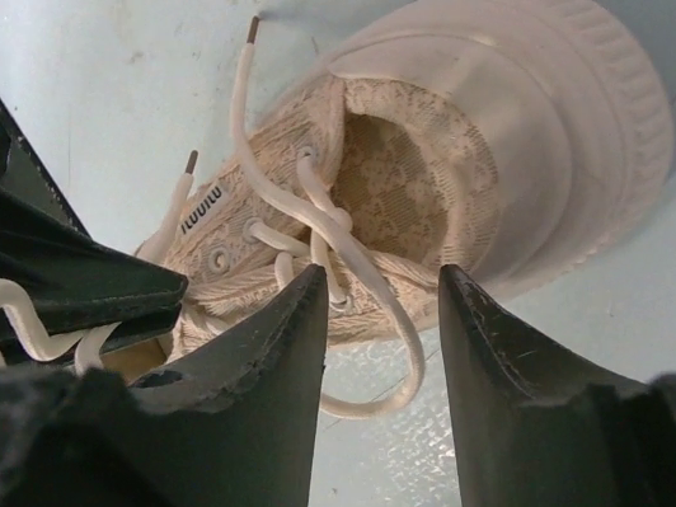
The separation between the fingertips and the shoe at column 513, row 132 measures 5.2 centimetres.
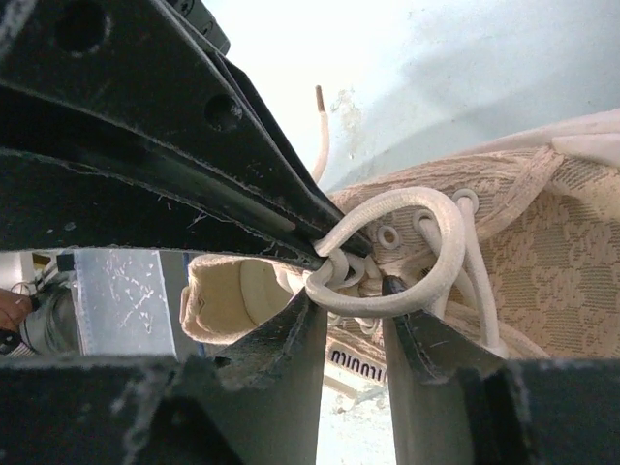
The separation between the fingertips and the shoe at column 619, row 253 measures 8.2 centimetres.
